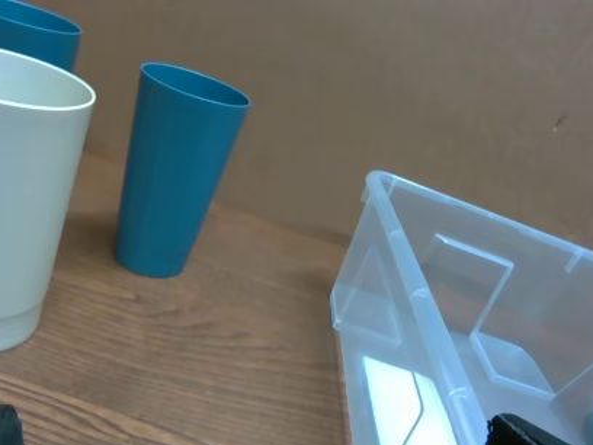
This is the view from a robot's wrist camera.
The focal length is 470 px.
Which of these two is further from the camera: the blue cup seen at (189,115), the container seen at (496,322)? Answer: the container
Could you tell me the width of the blue cup seen at (189,115)? Answer: 0.074 meters
Distance, the blue cup seen at (189,115) to the container seen at (496,322)? Answer: 0.395 meters
How long is the blue cup seen at (189,115), as best you can tell? Answer: 0.180 meters
